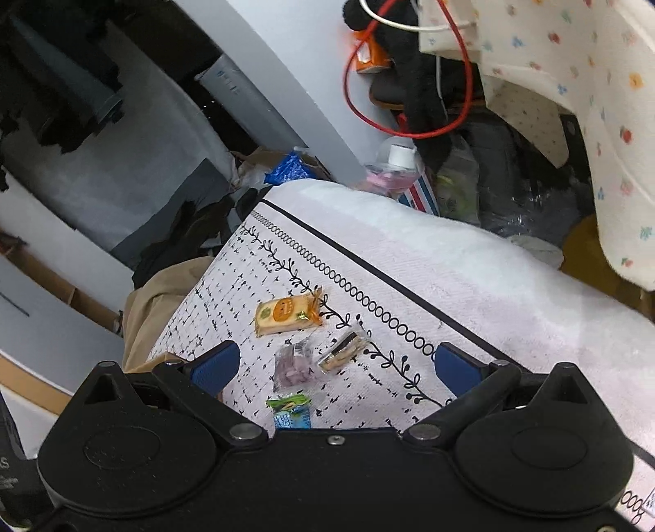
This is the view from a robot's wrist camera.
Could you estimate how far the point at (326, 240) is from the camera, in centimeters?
39.3 centimeters.
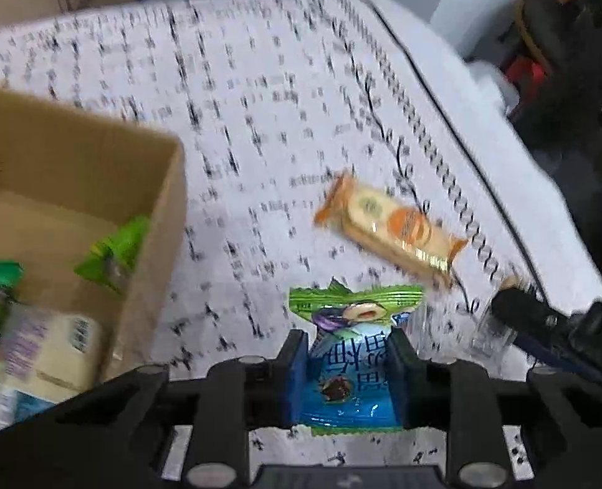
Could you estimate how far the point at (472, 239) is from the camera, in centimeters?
33.5 centimeters.
